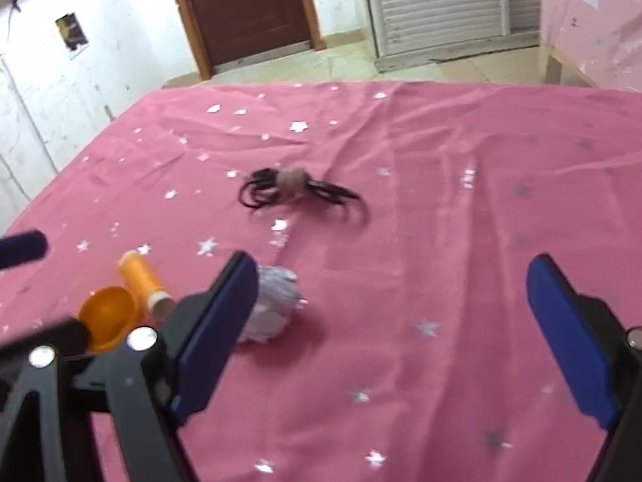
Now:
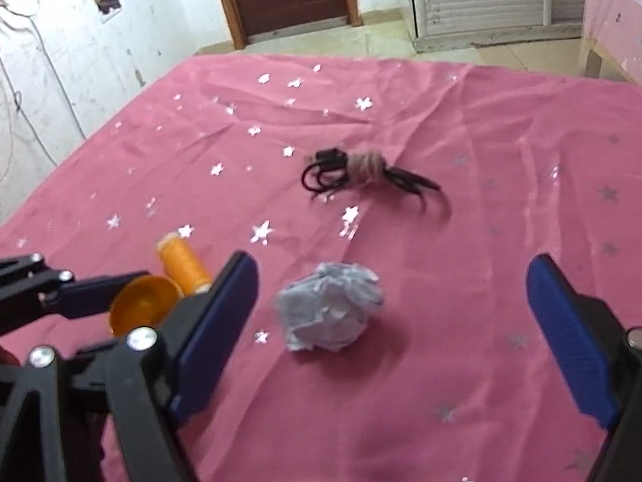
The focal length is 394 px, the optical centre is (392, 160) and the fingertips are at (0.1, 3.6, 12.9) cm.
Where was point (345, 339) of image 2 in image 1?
[270, 331]
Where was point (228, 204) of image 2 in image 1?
[179, 223]
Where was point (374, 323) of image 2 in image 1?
[296, 317]
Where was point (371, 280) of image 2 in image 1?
[289, 278]
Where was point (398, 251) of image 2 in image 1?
[321, 255]
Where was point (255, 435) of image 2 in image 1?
[200, 417]
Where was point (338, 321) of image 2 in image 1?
[261, 314]
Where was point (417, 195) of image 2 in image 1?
[340, 204]
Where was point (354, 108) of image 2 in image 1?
[290, 130]
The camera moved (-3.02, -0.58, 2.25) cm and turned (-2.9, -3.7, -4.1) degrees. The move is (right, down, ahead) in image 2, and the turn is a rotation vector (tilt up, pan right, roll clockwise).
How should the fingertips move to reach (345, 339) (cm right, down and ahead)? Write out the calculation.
Same point in image 1: (270, 331)
Lens distortion: too large to triangulate
Depth by eye: about 14.1 cm
Right of the camera: about -1.8 cm
Down from the camera: about 6.9 cm
From the fingertips = (right, down, depth) - fingertips = (-1.8, 6.9, 14.1) - (0.1, 3.6, 12.9) = (-1.9, 3.3, 1.2) cm
Between the fingers? no
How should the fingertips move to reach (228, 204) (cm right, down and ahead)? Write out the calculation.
Same point in image 1: (179, 223)
Lens distortion: too large to triangulate
Depth by eye: about 22.2 cm
Right of the camera: about -9.9 cm
Down from the camera: about 2.7 cm
From the fingertips = (right, down, depth) - fingertips = (-9.9, 2.7, 22.2) - (0.1, 3.6, 12.9) = (-10.0, -0.9, 9.3) cm
Between the fingers? no
